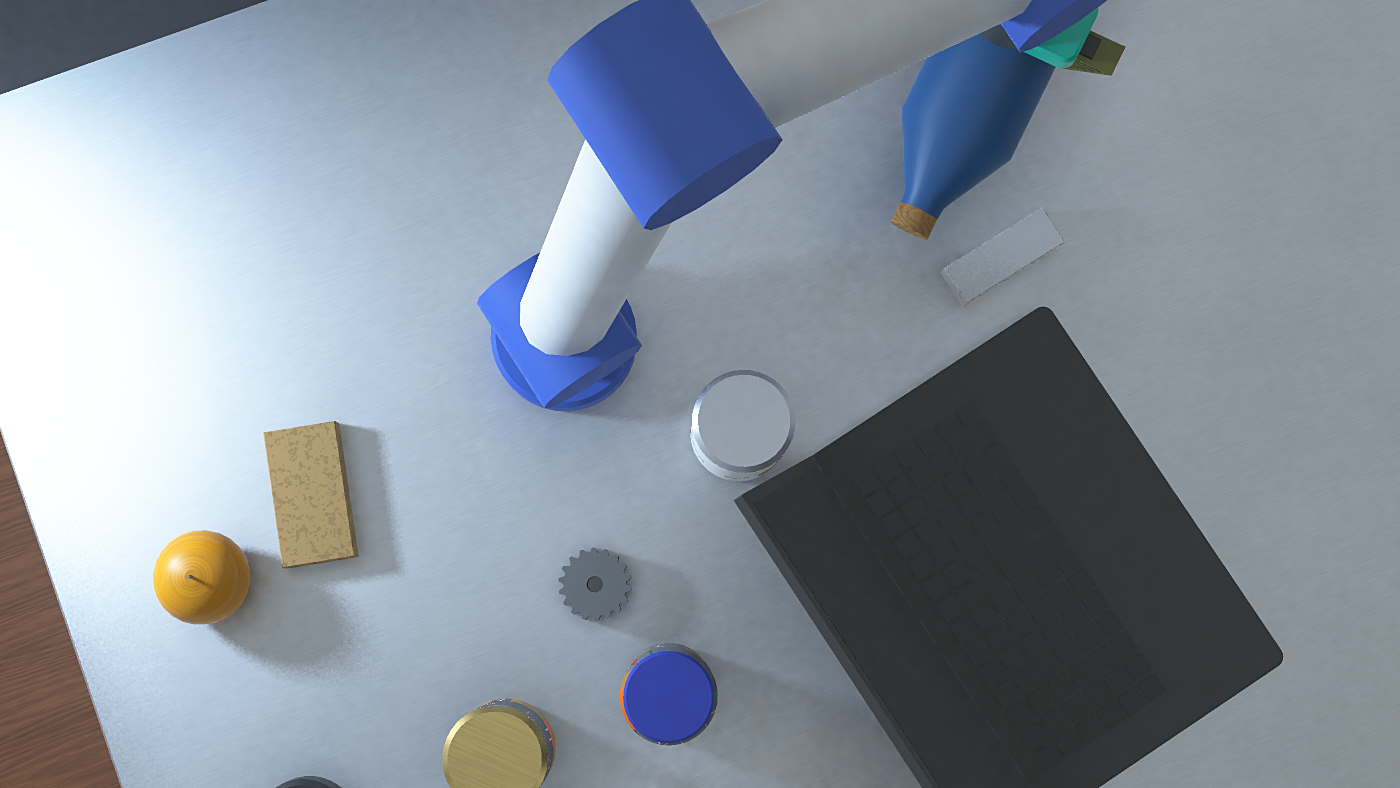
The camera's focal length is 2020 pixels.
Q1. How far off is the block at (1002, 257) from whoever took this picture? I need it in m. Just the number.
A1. 1.54

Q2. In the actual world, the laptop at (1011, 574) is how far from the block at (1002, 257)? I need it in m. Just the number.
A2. 0.24

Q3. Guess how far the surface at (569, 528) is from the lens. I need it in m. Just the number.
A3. 1.54

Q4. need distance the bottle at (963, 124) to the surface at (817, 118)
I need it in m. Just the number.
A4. 0.17

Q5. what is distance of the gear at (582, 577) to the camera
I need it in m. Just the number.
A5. 1.51

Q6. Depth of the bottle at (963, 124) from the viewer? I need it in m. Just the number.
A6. 1.43

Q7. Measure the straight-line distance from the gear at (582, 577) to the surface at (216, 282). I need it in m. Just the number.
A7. 0.36

